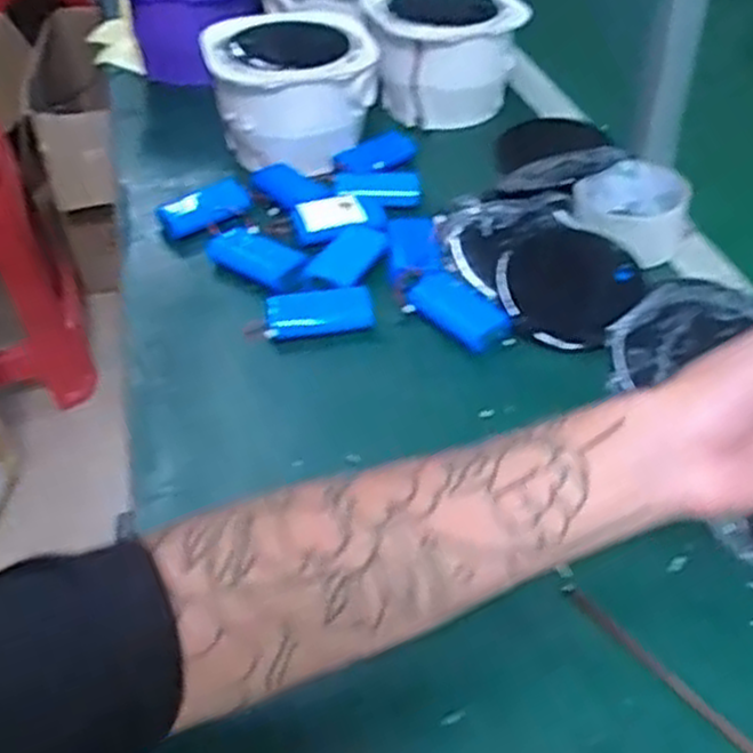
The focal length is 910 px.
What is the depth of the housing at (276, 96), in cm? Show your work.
Edges: (202, 56), (379, 56)
Physical size ≈ 15.3 cm
Apparent size = 379 - 202 = 177 px
Distance from the camera = focal length · physical size / apparent size = 910 · 15.3 / 177 = 78.7 cm
